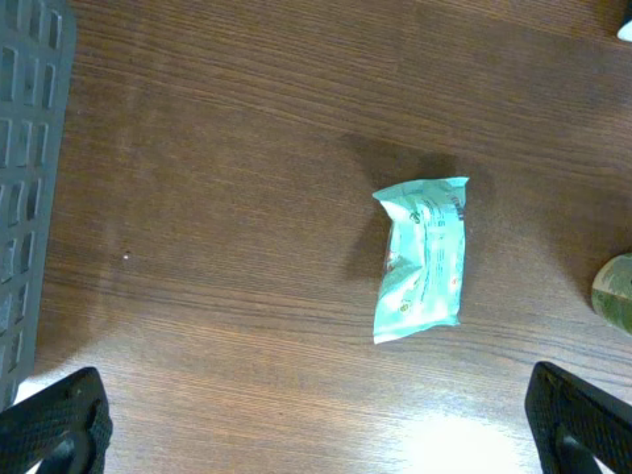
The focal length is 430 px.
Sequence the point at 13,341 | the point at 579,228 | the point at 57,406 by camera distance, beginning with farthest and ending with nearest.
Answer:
the point at 579,228 → the point at 13,341 → the point at 57,406

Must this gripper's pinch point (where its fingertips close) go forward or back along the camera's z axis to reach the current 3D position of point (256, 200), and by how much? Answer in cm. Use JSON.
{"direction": "forward", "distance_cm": 24.5}

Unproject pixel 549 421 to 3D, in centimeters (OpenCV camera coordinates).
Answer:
(4.6, 3.7, 8.4)

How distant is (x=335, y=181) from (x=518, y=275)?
0.573ft

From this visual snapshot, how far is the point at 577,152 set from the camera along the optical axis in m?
0.342

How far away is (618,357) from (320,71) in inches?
14.06

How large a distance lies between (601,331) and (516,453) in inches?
5.31

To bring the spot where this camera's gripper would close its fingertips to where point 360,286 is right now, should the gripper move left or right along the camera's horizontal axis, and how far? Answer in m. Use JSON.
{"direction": "right", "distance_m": 0.037}

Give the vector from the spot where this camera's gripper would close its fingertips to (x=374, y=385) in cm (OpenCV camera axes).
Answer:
(5.1, 9.5, 27.5)

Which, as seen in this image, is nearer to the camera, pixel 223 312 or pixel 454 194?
pixel 454 194

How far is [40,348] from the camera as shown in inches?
13.96

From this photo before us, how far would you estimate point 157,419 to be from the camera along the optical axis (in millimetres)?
369

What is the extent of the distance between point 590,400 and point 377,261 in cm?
27.7

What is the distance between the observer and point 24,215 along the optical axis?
296 millimetres

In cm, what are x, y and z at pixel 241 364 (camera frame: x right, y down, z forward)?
(-6.3, 10.8, 36.3)

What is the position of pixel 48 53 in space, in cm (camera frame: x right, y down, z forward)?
(-17.7, -12.1, 28.1)

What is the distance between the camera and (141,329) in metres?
0.355

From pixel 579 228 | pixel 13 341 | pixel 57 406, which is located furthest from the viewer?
pixel 579 228

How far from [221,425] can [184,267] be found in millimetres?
144

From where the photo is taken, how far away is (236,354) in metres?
0.361

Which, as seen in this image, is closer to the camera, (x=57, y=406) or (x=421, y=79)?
(x=57, y=406)

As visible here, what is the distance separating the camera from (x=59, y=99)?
31.1 cm

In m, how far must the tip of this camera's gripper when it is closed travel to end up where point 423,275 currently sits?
0.227

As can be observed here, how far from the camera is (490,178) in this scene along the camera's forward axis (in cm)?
34.3

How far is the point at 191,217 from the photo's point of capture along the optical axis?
34.0cm

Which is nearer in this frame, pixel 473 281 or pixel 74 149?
pixel 74 149

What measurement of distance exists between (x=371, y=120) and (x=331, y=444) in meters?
0.281
